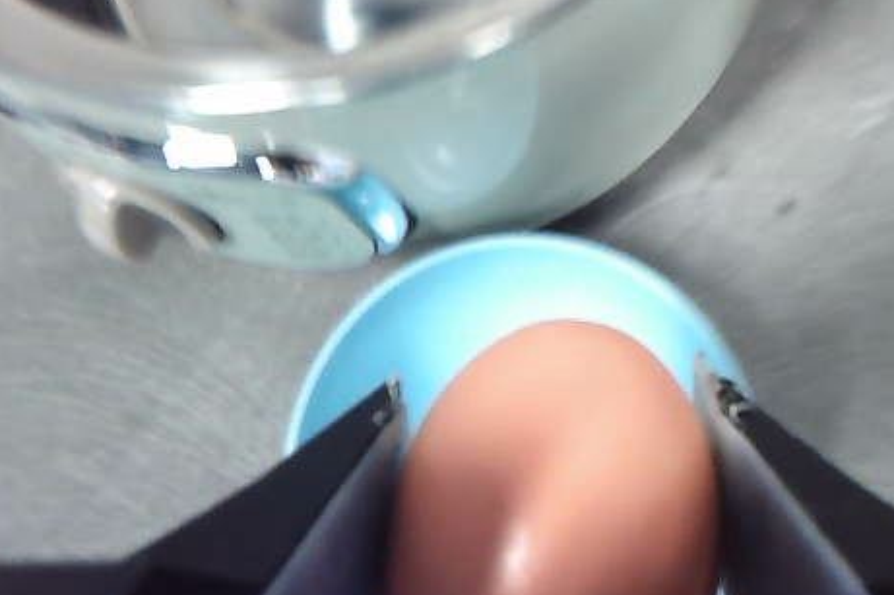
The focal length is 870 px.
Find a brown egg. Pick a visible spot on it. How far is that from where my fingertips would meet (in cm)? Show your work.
Where the fingertips would meet: at (554, 402), depth: about 13.4 cm
Brown egg: at (559, 493), depth: about 10.1 cm
Forward = object depth - fingertip depth = 10.1 - 13.4 = -3.3 cm
Right of the fingertips: about 0.1 cm
Down from the fingertips: about 0.4 cm
Straight-line distance = sqrt(forward^2 + right^2 + down^2) = sqrt((-3.3)^2 + 0.1^2 + 0.4^2) = 3.3 cm
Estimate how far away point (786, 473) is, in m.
0.10
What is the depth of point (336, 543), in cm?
9.6
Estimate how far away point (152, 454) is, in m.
0.28
